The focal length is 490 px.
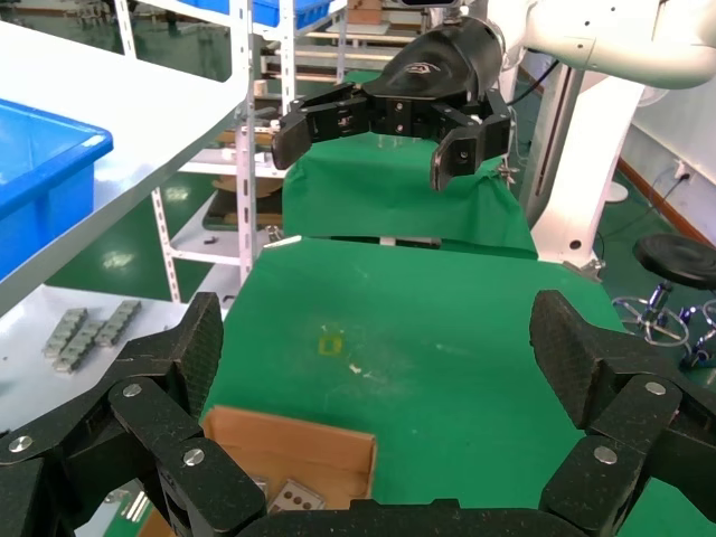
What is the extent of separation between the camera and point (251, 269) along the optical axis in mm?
909

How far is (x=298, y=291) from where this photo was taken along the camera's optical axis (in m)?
0.792

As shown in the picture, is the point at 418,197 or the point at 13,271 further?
the point at 418,197

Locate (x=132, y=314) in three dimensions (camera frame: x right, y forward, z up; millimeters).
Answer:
(-405, 855, -83)

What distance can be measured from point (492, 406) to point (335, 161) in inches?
37.53

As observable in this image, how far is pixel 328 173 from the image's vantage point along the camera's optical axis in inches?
56.12

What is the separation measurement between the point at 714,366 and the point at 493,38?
2.315 meters

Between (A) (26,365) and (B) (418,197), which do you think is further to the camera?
(B) (418,197)

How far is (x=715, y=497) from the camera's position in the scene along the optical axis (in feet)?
0.328

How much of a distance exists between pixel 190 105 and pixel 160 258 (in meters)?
2.014

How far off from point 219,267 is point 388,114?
6.248ft

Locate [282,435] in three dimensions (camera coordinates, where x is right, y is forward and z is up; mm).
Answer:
(-79, 501, -174)

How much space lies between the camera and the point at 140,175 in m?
0.445

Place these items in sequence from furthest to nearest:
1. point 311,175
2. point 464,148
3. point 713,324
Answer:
point 713,324, point 311,175, point 464,148

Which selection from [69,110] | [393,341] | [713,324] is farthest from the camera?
[713,324]

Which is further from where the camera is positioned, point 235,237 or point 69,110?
point 235,237

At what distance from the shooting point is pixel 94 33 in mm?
4882

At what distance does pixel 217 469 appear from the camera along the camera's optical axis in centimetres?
8.2

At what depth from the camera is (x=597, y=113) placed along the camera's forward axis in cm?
176.3

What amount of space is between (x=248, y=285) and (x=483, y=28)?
53.7 centimetres

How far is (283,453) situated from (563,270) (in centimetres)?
63.6

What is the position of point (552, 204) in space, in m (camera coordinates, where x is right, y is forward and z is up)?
(0.785, 2.003, 0.261)

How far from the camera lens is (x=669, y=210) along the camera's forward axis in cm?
343.0
